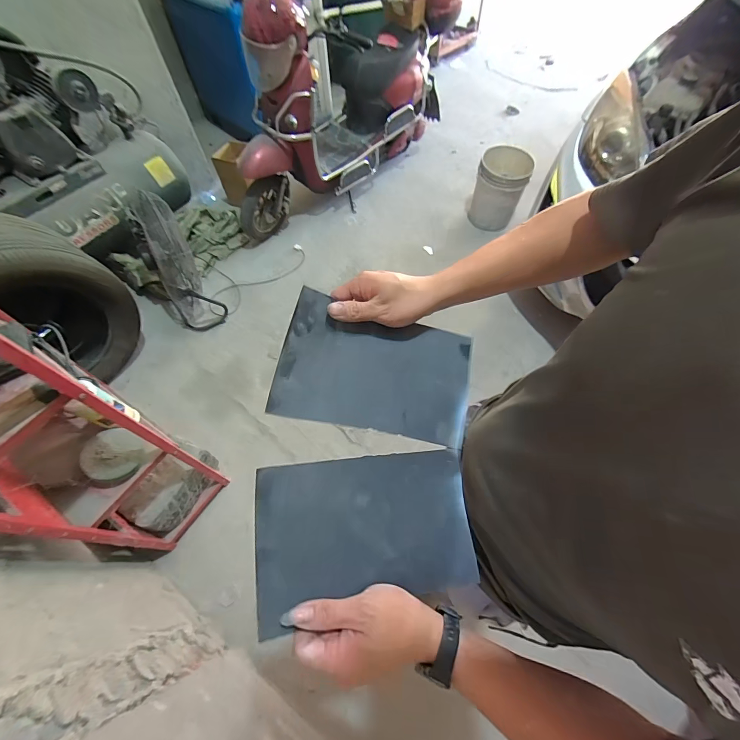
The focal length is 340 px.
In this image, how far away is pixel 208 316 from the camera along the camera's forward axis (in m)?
1.77

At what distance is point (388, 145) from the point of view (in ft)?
6.89

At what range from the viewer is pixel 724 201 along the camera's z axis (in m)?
0.20

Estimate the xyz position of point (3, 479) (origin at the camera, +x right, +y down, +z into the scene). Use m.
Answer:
(-0.898, 0.268, 0.840)

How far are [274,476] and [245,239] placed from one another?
78.01 inches

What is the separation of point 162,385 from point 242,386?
33.6 centimetres

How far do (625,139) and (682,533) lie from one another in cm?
149.1

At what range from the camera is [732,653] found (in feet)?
0.53

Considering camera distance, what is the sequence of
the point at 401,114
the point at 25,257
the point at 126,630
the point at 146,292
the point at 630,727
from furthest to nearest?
the point at 401,114, the point at 146,292, the point at 25,257, the point at 126,630, the point at 630,727

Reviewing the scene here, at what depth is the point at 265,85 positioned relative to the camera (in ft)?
4.74

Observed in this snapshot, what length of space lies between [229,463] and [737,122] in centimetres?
151.0

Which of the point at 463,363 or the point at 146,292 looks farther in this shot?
the point at 146,292

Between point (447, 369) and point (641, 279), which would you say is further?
point (447, 369)

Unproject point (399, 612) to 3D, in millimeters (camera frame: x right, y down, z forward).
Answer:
(26, 215, 304)

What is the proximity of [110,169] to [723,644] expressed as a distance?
87.54 inches

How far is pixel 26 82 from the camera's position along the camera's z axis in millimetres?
1294

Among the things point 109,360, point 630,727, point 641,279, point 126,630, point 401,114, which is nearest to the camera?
point 641,279

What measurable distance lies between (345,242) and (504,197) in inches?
35.88

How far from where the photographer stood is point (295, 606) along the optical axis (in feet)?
0.99

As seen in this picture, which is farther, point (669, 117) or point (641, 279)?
point (669, 117)

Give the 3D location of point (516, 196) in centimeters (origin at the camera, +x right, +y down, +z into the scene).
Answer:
(81.1, -95.9, 189.7)

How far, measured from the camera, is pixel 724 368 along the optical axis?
17.0cm

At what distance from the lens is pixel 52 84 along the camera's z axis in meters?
1.32
